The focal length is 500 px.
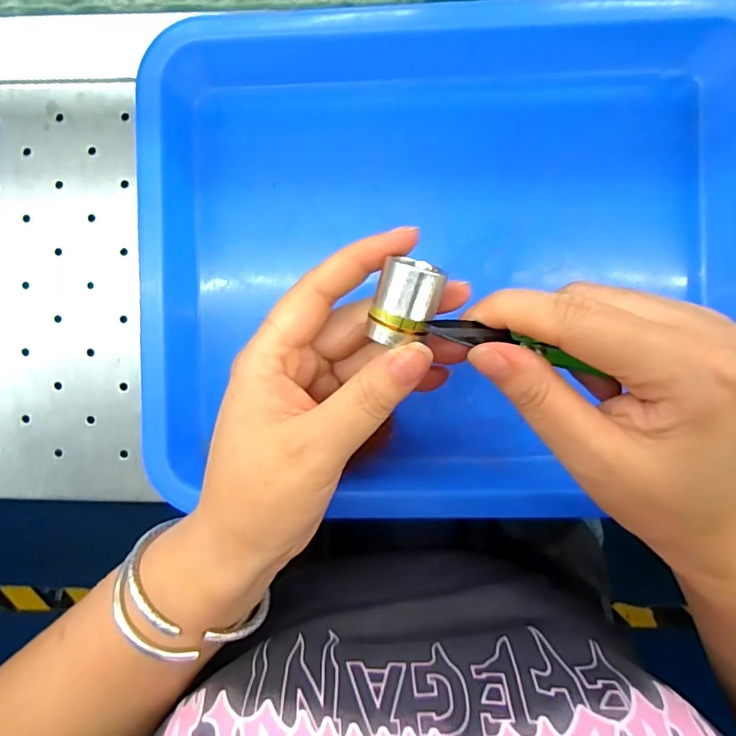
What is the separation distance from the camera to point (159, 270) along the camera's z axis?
25.2 cm

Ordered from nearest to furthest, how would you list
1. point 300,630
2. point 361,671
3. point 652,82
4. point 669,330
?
point 669,330 < point 361,671 < point 300,630 < point 652,82

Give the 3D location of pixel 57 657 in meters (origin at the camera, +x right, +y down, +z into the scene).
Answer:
(-0.139, 0.128, 0.220)

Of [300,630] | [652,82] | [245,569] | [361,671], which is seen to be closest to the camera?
[245,569]

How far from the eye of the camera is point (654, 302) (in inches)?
7.05

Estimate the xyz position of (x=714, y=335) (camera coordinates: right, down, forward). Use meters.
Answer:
(0.105, -0.011, 0.164)

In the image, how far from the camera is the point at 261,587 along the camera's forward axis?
21.0 cm

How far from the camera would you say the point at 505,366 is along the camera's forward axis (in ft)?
0.573

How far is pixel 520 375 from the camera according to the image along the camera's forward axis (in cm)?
17.5

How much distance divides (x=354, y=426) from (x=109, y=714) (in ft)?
0.582

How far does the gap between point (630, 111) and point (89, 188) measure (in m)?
0.309

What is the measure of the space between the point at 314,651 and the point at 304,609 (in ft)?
0.118

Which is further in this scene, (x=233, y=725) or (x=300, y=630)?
(x=300, y=630)

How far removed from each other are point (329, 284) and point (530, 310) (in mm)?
70

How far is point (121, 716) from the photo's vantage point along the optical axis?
0.732ft

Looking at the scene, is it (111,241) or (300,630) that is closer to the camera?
(300,630)

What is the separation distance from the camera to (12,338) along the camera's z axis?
281mm

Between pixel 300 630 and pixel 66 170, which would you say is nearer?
pixel 300 630

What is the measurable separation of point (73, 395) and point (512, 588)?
27.1cm

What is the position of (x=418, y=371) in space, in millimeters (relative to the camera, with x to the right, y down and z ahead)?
(17, 1, 177)

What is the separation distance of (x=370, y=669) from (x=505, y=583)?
0.351 feet

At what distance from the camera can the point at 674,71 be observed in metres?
0.272

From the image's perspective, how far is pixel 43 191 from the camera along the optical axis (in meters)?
0.273
